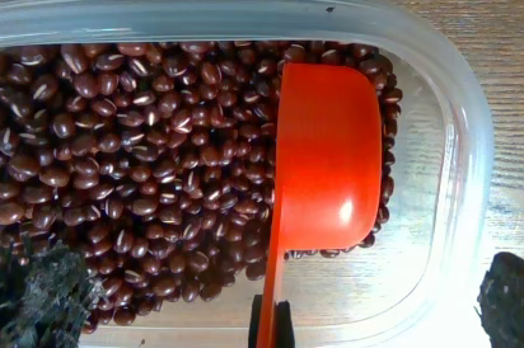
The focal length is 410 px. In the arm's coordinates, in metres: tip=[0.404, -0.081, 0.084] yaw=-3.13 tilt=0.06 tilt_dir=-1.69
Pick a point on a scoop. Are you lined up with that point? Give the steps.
Scoop: pixel (327, 144)
Where the gripper would land: (290, 221)
Error right in the picture ~ 0.009 m
Error up in the picture ~ 0.021 m
Picture right, in the arm's axes = (cos(yaw), sin(yaw)) = (cos(-3.13), sin(-3.13)) = (-1.000, -0.012)
Picture up, in the arm's axes = (-sin(yaw), cos(yaw)) = (0.012, -1.000)
Move = error right * picture right + error up * picture up = 0.009 * (-1.000, -0.012) + 0.021 * (0.012, -1.000) = (-0.009, -0.021) m
New position = tip + move = (0.404, -0.081) + (-0.009, -0.021) = (0.395, -0.102) m
Distance to move = sqrt((-0.009)**2 + (-0.021)**2) = 0.023 m
Lined up (within 0.02 m)? 0.023 >= 0.02, so no
